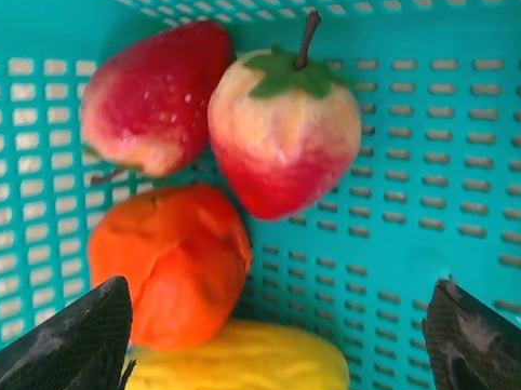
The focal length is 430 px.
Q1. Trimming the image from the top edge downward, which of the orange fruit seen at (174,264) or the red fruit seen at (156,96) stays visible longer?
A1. the orange fruit

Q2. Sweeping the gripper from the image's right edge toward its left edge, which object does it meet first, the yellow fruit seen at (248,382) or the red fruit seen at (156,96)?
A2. the yellow fruit

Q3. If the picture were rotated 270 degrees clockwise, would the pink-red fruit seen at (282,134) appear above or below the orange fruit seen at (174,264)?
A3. above

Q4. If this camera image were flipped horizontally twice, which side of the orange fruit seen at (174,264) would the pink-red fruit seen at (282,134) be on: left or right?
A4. right

